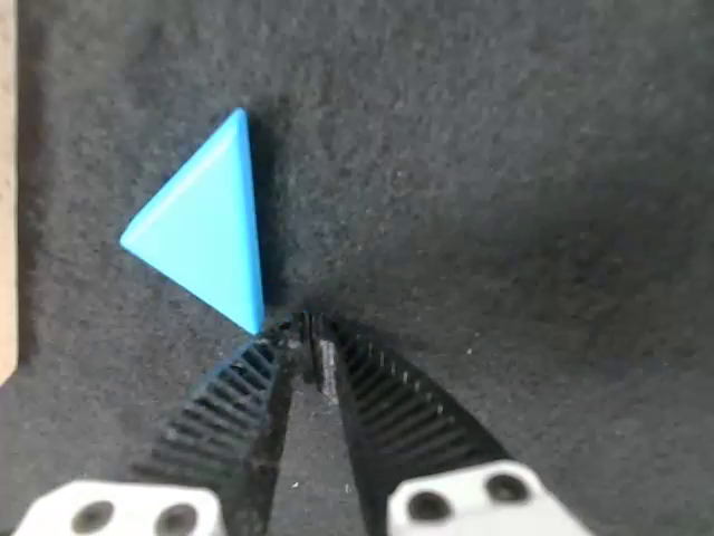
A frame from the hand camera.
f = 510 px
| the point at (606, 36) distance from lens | 8 centimeters |
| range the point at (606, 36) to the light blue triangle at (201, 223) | 8 centimeters |
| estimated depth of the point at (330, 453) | 14 centimeters |
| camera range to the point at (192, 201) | 9 centimeters |
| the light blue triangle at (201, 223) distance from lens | 10 centimeters |
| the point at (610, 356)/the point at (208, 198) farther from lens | the point at (610, 356) |
